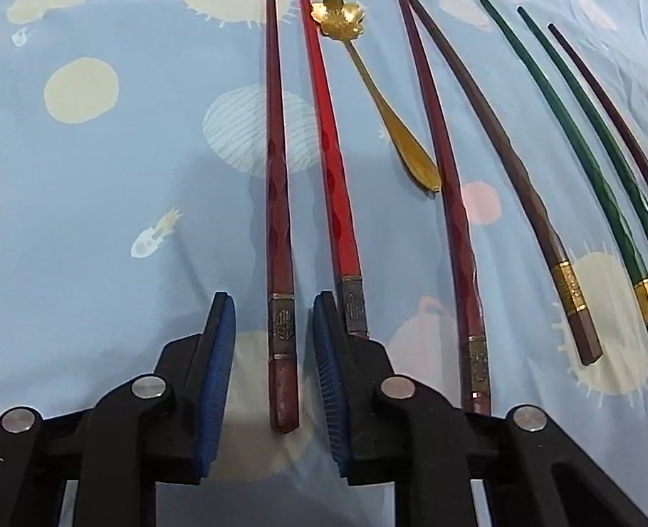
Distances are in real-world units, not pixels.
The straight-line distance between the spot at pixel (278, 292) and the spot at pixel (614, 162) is 0.186 m.
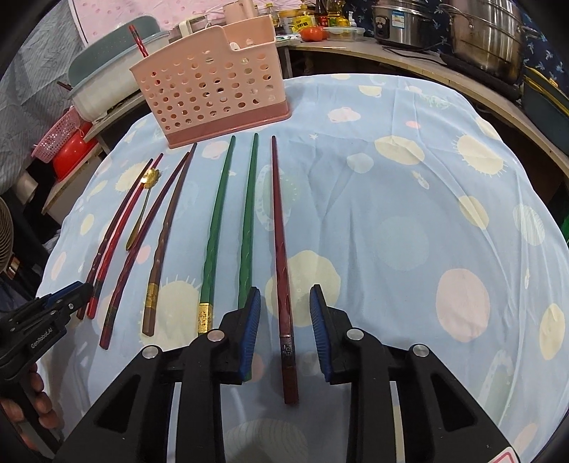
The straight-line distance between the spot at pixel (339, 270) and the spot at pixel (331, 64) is 0.889 m.
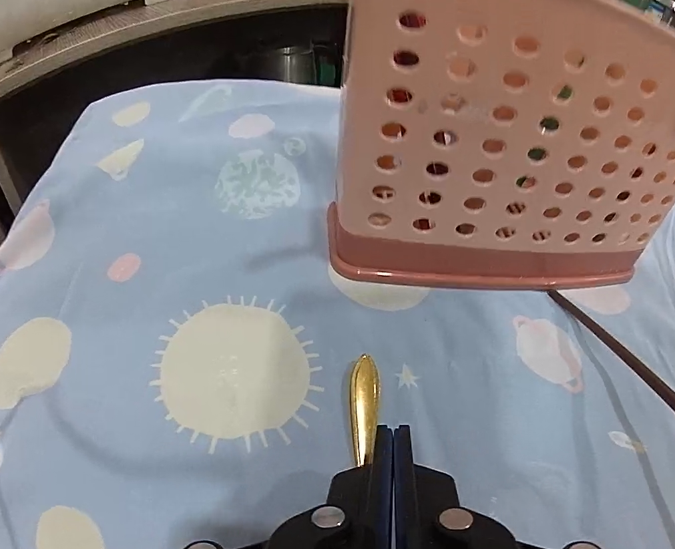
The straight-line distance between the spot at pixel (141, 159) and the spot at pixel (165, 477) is 0.193 m.
